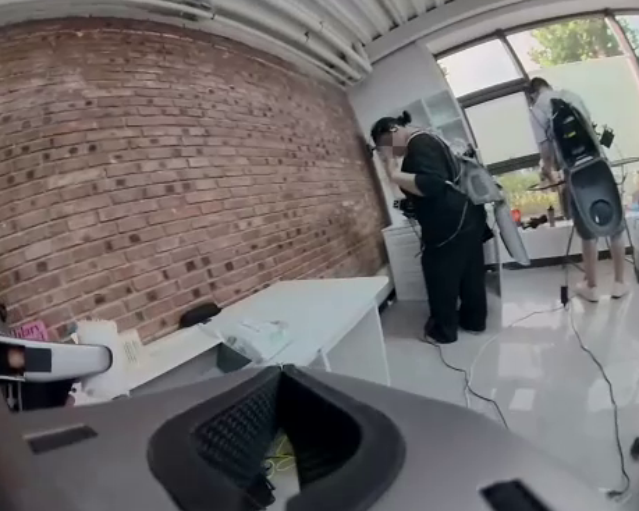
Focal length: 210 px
Q: how far away is pixel x=130, y=326 from the camera in this shot
1) 282mm 2) 556mm
A: 2
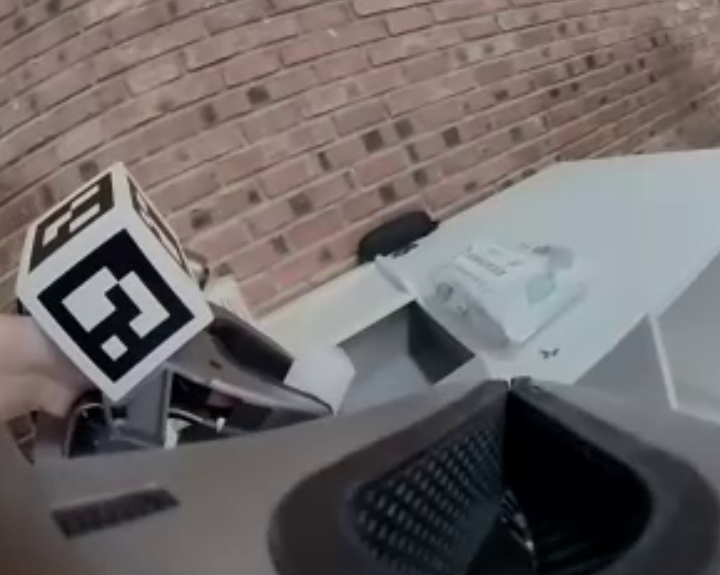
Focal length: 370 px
Q: how far away is pixel x=686, y=299 from the camera in this shot
1) 260mm 2) 1099mm 3) 126mm 4) 534mm
A: 4
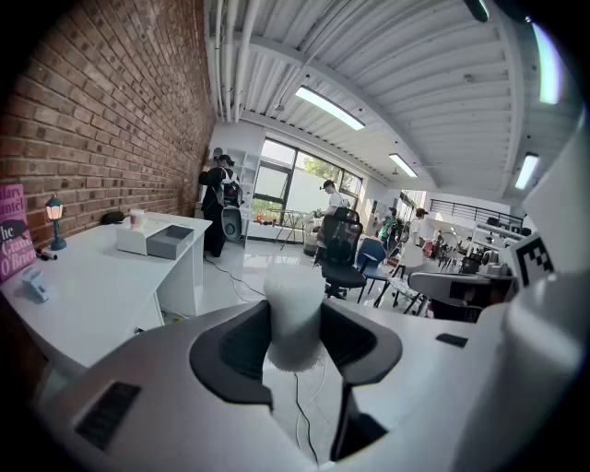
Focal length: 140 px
Q: how far away is pixel x=254, y=265 from the camera in this shot
1) 2086mm 2) 1123mm
A: 1
